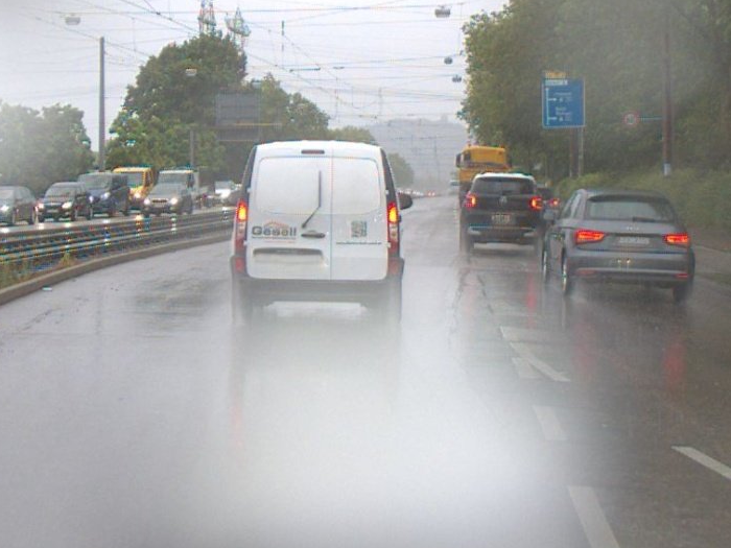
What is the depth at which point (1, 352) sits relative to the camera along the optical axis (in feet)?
46.4

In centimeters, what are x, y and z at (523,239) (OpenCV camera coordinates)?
(318, -67, 3427)

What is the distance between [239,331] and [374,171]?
1985 mm

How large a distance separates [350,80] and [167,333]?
290 cm

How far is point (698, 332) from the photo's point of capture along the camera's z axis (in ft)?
70.8

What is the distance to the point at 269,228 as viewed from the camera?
16.3 metres

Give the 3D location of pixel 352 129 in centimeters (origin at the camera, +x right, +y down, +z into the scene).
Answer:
(-12, -132, 1616)

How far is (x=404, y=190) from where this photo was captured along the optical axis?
56.2 feet

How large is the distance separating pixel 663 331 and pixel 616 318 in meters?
0.60

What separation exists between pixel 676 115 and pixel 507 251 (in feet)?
130

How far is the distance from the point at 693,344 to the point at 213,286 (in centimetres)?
781

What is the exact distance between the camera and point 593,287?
2136cm

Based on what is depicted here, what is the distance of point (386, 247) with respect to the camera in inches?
641

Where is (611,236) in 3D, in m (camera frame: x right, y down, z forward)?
(3.10, -0.47, 21.52)

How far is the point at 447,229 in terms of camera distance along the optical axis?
33939 mm

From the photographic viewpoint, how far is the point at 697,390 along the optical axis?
21505 millimetres

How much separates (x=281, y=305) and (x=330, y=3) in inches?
111

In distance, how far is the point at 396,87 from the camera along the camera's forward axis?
16.2 m
